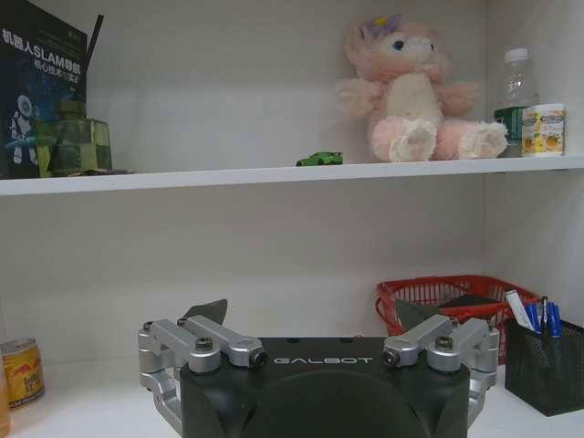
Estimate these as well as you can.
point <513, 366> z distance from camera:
532 mm.
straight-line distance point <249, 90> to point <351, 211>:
306 mm.
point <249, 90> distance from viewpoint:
678 mm.
